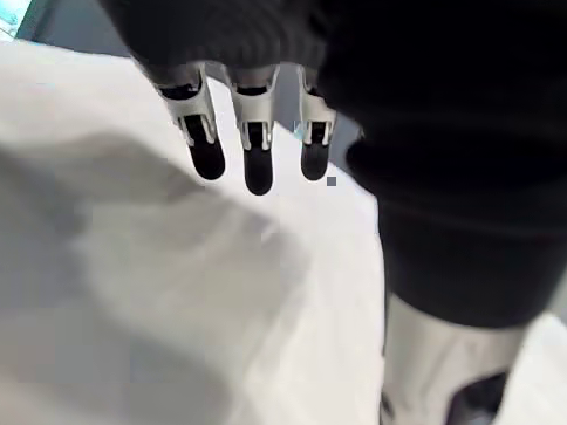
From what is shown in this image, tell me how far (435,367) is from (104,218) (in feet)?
0.41

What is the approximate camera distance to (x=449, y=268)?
0.187 ft

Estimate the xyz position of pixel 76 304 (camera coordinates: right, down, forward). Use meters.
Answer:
(-0.061, 0.027, 0.104)

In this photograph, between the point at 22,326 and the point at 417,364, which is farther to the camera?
the point at 22,326

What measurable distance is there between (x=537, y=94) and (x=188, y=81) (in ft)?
0.32

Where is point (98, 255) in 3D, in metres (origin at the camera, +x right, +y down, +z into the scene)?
(-0.063, 0.015, 0.123)

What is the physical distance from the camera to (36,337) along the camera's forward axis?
0.301ft

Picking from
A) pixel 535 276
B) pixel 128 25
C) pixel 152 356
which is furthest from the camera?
pixel 152 356

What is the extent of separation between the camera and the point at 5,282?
0.327ft

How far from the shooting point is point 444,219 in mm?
55

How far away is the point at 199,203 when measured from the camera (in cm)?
17.9

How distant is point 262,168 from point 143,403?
4.06 inches

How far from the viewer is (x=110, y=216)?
142mm

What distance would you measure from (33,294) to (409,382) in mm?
101

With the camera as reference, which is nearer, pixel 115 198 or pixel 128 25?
pixel 128 25

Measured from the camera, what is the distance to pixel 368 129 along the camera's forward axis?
6.1cm

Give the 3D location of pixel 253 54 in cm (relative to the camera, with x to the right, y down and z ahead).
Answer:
(-0.7, -3.5, 8.1)

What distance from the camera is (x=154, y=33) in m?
0.08

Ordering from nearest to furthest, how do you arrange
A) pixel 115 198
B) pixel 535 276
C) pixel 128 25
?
pixel 535 276 < pixel 128 25 < pixel 115 198

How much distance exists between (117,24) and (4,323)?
0.260 ft

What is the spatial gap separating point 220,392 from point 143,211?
0.08 metres

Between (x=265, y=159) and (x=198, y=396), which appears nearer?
(x=198, y=396)

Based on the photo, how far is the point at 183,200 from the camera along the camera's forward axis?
17.4cm
